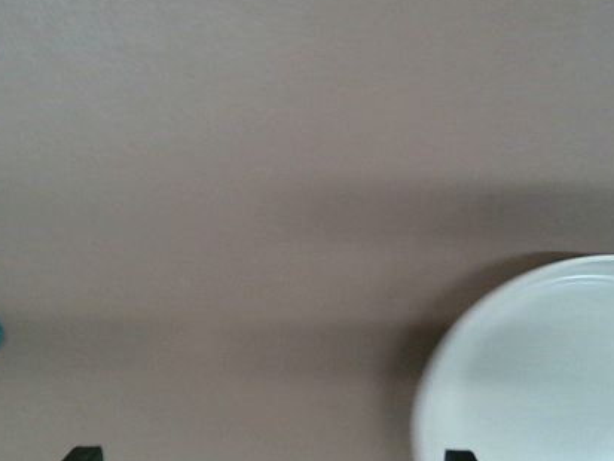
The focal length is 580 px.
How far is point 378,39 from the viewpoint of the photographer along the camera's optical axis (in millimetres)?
302

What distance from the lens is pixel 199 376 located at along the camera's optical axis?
34.2 centimetres

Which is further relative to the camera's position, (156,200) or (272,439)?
(272,439)

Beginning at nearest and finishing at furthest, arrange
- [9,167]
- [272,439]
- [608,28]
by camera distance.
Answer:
[608,28] → [9,167] → [272,439]

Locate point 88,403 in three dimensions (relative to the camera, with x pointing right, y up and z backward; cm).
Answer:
(-13.3, -10.6, -34.8)

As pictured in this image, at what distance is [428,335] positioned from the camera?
334 mm

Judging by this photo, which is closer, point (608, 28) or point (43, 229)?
point (608, 28)

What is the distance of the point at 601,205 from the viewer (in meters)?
0.317

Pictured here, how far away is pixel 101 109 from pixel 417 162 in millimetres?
172

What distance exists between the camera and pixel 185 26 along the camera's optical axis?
0.993 feet

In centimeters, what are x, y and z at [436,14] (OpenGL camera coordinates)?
(6.7, 11.1, -29.9)

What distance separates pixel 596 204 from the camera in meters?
0.317

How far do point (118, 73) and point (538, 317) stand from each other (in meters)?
0.267

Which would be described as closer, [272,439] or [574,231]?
[574,231]

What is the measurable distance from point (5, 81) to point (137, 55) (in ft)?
0.239

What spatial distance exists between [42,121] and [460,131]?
0.225 meters

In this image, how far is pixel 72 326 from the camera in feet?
1.107

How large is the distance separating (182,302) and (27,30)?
0.166 m

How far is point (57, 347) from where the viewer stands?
13.40 inches

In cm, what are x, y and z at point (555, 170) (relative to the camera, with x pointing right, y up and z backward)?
(13.6, 3.3, -31.3)

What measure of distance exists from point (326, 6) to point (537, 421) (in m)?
0.266

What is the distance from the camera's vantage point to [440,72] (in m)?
0.305

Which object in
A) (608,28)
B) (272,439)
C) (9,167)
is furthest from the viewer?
(272,439)
